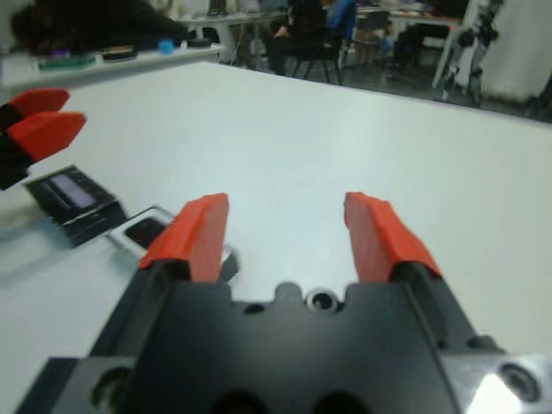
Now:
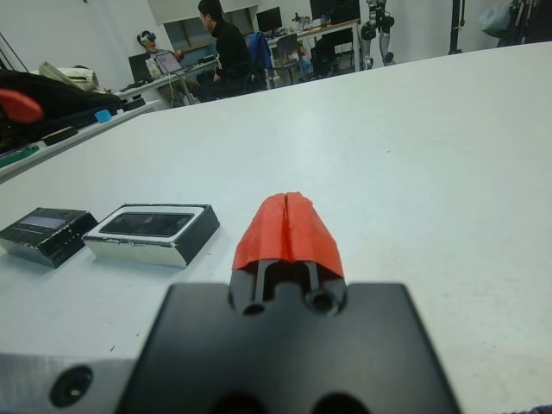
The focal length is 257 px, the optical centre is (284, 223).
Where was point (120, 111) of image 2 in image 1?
[184, 45]
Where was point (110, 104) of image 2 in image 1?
[177, 35]
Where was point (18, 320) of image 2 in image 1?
[25, 302]
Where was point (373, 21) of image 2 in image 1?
[476, 29]
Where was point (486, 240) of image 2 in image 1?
out of view
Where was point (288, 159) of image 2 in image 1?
[333, 207]
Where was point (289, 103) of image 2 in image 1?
[356, 119]
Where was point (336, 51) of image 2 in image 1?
[425, 42]
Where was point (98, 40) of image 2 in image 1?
out of view
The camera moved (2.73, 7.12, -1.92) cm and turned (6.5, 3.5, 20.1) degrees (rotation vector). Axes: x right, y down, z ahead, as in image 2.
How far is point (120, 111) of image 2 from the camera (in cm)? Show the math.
Same point in image 1: (184, 45)
Lens distortion: small
Without the rotation = (184, 45) rotated by (-6.5, -3.5, -20.1) degrees = (123, 125)
Shift in y = 125 - 111 = 14 px
Pixels from centre = 125 - 223 = -98 px
Depth = (focal length * move down - pixels from centre * move ahead) / shift = (257 * 7.12 - (-98) * (-1.92)) / 14 = (1829.84 - 188.16) / 14 = 1641.68 / 14 = 117.3 cm
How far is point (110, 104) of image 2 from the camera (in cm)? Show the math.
Same point in image 1: (177, 35)
Lens distortion: small
Without the rotation = (177, 35) rotated by (-6.5, -3.5, -20.1) degrees = (114, 118)
Shift in y = 118 - 104 = 14 px
Pixels from centre = 118 - 223 = -105 px
Depth = (focal length * move down - pixels from centre * move ahead) / shift = (257 * 7.12 - (-105) * (-1.92)) / 14 = (1829.84 - 201.6) / 14 = 1628.24 / 14 = 116.3 cm
